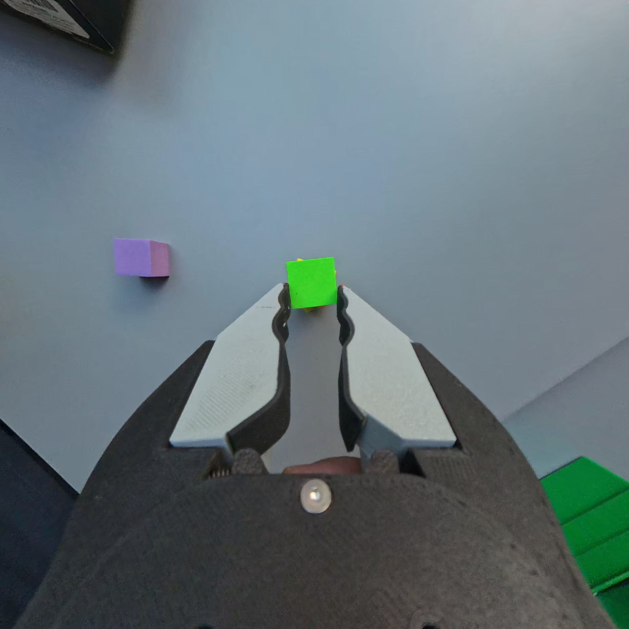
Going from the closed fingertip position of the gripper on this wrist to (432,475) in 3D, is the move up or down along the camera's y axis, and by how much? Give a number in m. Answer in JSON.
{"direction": "down", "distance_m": 0.049}

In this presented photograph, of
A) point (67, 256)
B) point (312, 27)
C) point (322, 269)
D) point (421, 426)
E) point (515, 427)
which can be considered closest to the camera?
point (421, 426)

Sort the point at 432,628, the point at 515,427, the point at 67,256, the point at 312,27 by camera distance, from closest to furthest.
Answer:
the point at 432,628
the point at 312,27
the point at 67,256
the point at 515,427

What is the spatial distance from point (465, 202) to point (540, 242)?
0.070 m

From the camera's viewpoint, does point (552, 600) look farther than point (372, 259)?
No

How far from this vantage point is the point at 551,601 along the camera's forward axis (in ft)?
0.127

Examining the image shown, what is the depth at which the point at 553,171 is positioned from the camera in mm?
203

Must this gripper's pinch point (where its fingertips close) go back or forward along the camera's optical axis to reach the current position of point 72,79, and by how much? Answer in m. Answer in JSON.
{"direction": "forward", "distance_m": 0.036}

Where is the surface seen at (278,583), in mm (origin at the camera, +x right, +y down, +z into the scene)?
(-5, 41, 40)

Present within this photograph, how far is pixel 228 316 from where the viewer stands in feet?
0.713

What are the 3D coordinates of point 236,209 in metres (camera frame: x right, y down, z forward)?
(-0.060, -0.081, 0.205)

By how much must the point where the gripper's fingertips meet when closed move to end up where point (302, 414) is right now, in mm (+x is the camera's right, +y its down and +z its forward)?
(-10, 102, 79)

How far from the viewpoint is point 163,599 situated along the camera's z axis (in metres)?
0.038

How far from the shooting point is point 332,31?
187 millimetres

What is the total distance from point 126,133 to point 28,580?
329mm

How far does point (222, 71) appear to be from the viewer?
190 millimetres

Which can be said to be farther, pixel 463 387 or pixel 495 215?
pixel 495 215

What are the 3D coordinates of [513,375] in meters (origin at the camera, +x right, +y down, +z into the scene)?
(0.172, 0.053, 0.228)

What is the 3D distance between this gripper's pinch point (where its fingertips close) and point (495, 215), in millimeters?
166

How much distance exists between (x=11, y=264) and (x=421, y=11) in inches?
14.13

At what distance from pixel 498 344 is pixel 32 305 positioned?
386 mm

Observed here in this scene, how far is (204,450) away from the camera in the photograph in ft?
0.201

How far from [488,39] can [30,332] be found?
41.6cm

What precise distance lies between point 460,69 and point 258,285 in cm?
21.7

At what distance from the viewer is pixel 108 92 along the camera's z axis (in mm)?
190

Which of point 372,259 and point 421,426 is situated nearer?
point 421,426

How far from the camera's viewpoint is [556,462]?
310 millimetres
